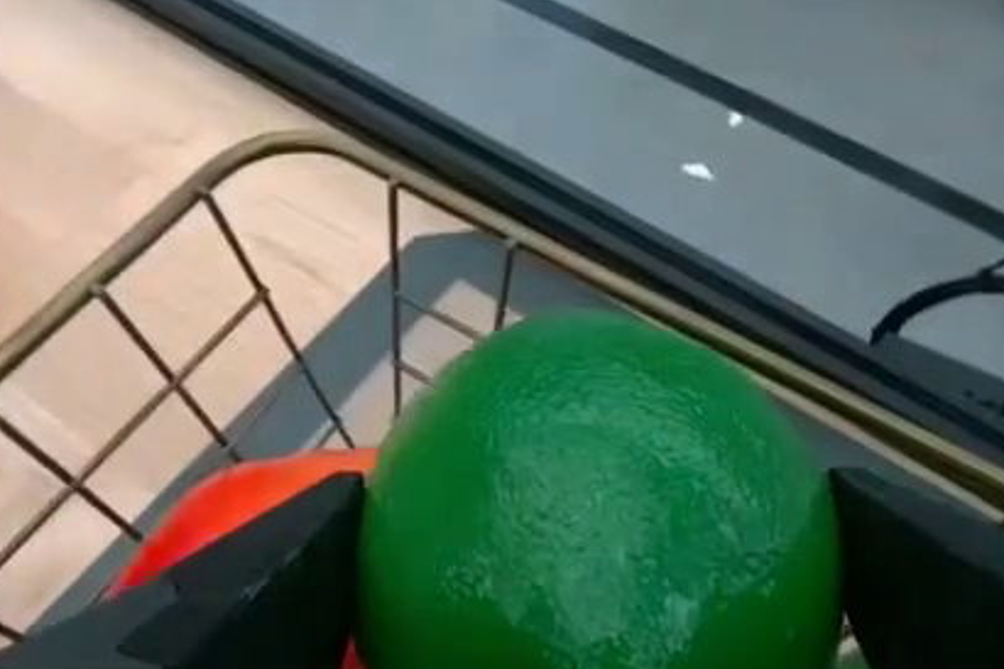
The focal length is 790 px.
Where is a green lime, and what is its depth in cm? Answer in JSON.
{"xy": [591, 542], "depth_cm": 7.9}
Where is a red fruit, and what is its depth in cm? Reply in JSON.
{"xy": [238, 496], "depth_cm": 15.7}
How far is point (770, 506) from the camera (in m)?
0.09
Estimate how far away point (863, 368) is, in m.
0.27
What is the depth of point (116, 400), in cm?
26.7
